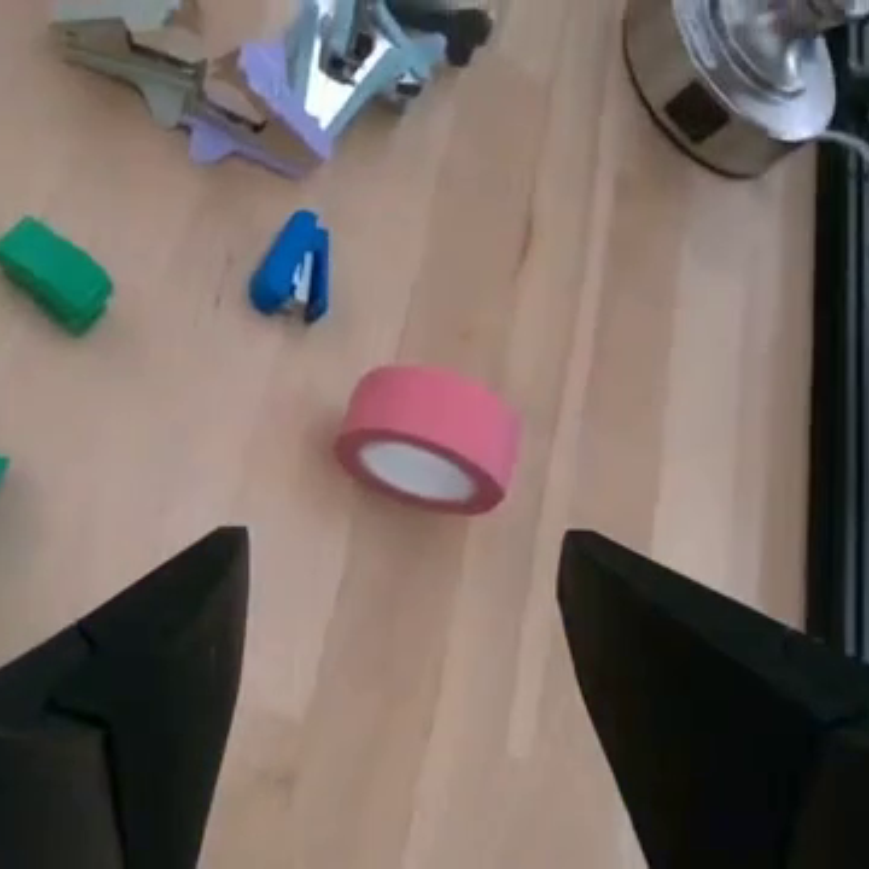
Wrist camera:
the red roll camera distance	24.8 centimeters
the red roll lateral offset from jaws	right by 1.6 centimeters
